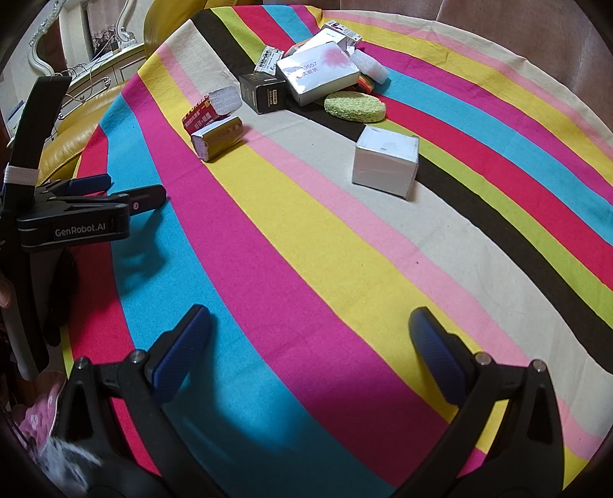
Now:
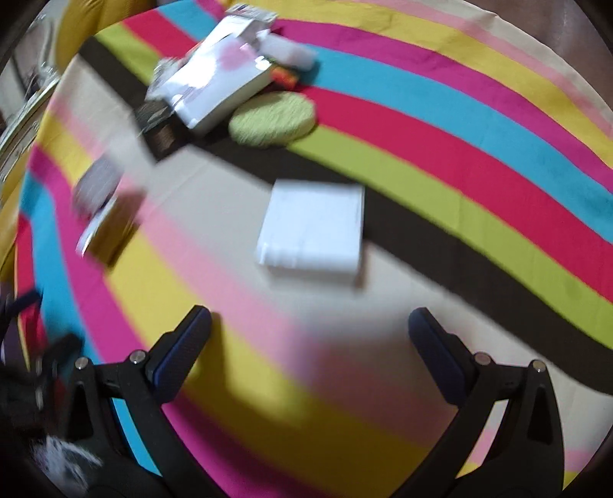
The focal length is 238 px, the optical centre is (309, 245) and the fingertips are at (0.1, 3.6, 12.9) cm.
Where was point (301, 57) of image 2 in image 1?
[379, 71]
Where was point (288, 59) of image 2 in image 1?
[369, 71]
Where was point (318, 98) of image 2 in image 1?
[387, 103]
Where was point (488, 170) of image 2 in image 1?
[506, 170]
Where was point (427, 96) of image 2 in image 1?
[466, 116]
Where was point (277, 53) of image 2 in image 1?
[362, 64]
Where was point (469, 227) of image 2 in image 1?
[487, 195]
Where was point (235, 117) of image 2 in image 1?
[328, 99]
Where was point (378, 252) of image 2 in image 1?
[423, 186]
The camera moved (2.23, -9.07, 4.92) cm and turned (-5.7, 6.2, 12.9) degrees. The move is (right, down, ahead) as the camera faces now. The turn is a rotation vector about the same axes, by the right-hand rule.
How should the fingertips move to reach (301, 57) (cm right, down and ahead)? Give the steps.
Match in image 1: (379, 71)
Lens distortion: too large to triangulate
Depth ~ 20.3 cm
Right of the camera ~ -0.9 cm
Down from the camera ~ -20.9 cm
From the fingertips = (right, down, depth) - fingertips = (-0.9, -20.9, 20.3) - (0.1, 3.6, 12.9) = (-1.0, -24.5, 7.4) cm
If I closed now, would that point be between the fingertips? no
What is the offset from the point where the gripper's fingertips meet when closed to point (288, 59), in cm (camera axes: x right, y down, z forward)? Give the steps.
Match in image 1: (369, 71)
Lens distortion: too large to triangulate
Depth ~ 20.0 cm
Right of the camera ~ -2.2 cm
Down from the camera ~ -20.2 cm
From the fingertips = (right, down, depth) - fingertips = (-2.2, -20.2, 20.0) - (0.1, 3.6, 12.9) = (-2.3, -23.8, 7.1) cm
If I closed now, would that point be between the fingertips? no
